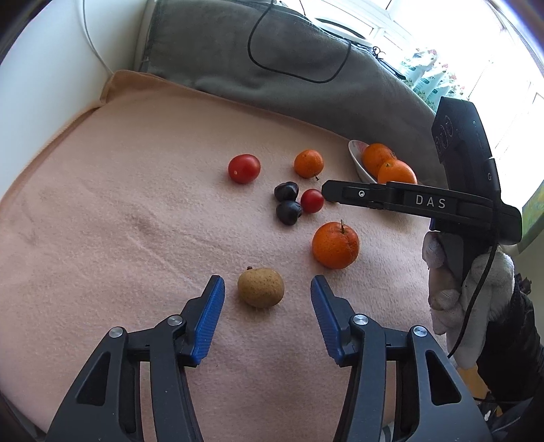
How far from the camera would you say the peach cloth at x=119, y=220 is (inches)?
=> I'd say 5.1 inches.
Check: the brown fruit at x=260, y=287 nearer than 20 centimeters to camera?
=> Yes.
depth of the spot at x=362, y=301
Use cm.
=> Depth: 16.6 centimeters.
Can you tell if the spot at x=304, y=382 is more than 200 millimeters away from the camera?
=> No.
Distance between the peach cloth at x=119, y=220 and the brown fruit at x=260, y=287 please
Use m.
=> ~0.116 meters
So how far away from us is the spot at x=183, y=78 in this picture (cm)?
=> Roughly 27.7 centimeters from the viewpoint.
